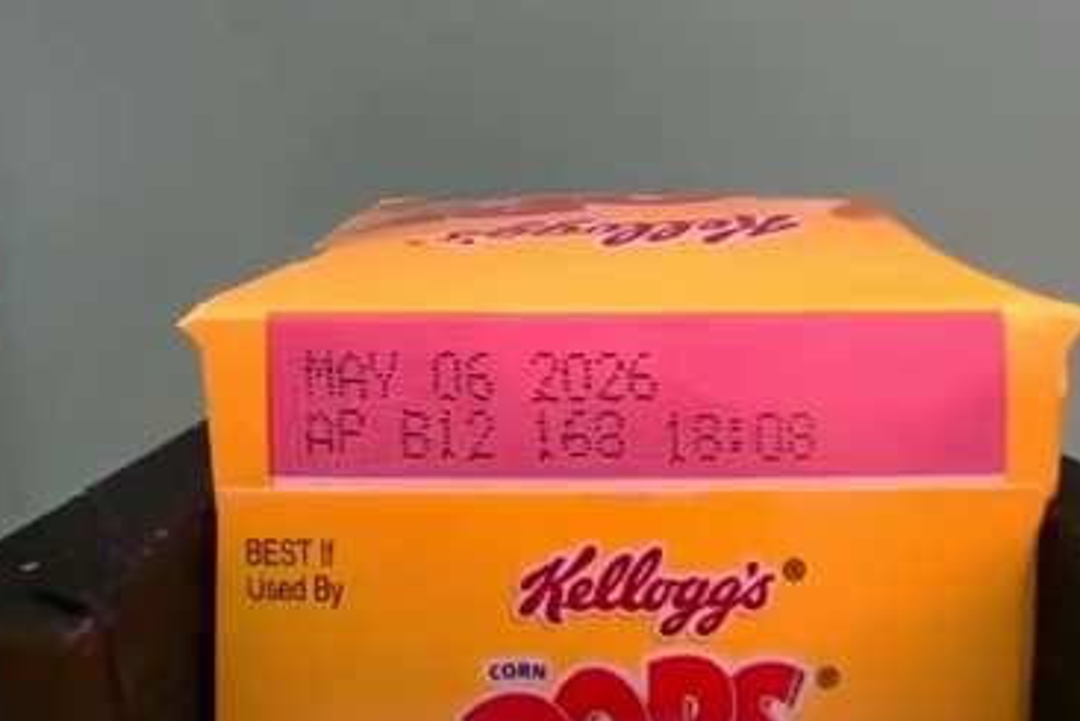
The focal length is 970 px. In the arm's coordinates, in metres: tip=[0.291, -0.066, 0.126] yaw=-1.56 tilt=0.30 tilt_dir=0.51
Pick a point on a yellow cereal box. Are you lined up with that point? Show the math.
Yellow cereal box: pixel (634, 431)
Where the gripper would land: (612, 433)
Gap right in the picture ≈ 0.004 m
Gap up in the picture ≈ 0.010 m
Picture right, in the arm's axes = (cos(yaw), sin(yaw)) = (cos(-1.56), sin(-1.56)) = (0.011, -1.000)
Picture up, in the arm's axes = (-sin(yaw), cos(yaw)) = (1.000, 0.011)
Move = gap right · picture right + gap up · picture up = 0.004 · (0.011, -1.000) + 0.010 · (1.000, 0.011) = (0.010, -0.004) m
Goal = tip + move = (0.291, -0.066) + (0.010, -0.004) = (0.301, -0.070) m
Distance to move = √(0.010² + (-0.004)²) = 0.011 m
Lined up (within 0.02 m)? 0.011 < 0.02, so yes
